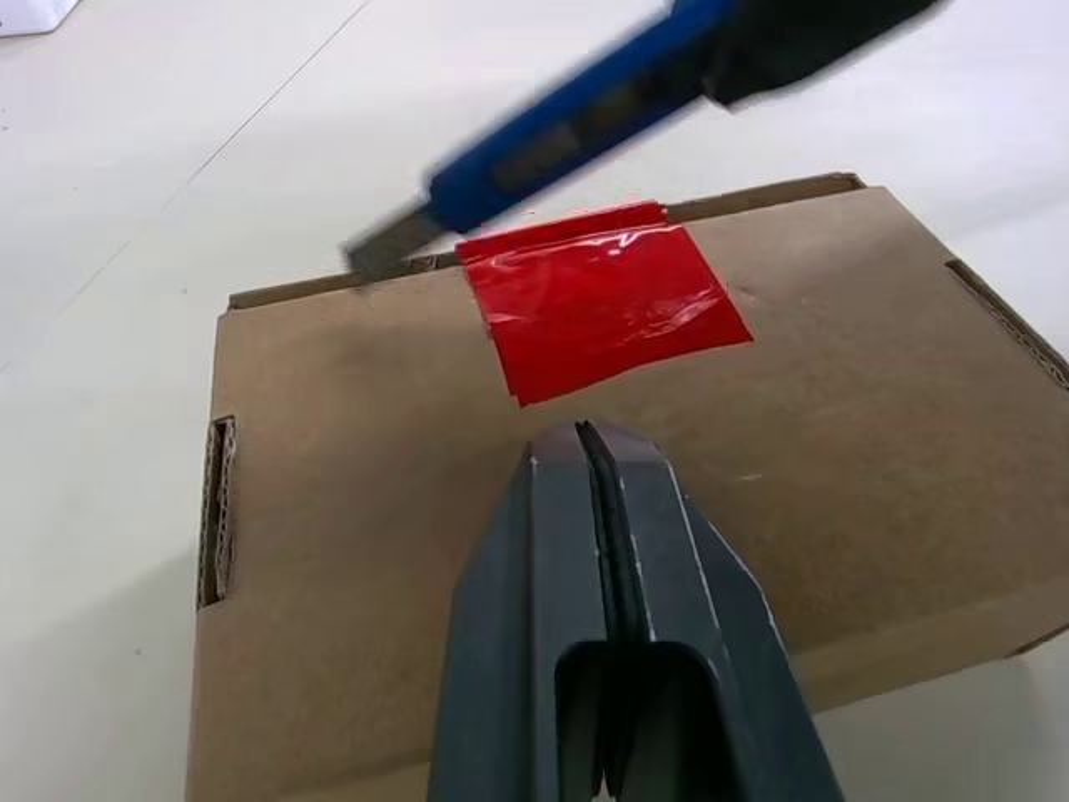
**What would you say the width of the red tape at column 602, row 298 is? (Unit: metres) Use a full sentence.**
In reality, the red tape at column 602, row 298 is 0.049 m wide.

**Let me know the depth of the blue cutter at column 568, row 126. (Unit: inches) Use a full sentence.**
The camera is separated from the blue cutter at column 568, row 126 by 5.0 in.

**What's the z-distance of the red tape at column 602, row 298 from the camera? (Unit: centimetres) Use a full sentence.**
Measured from the camera, the red tape at column 602, row 298 is 13.7 cm away.

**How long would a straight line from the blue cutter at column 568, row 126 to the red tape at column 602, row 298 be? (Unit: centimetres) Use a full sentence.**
Measured in 3D, the distance from the blue cutter at column 568, row 126 to the red tape at column 602, row 298 is 3.4 cm.

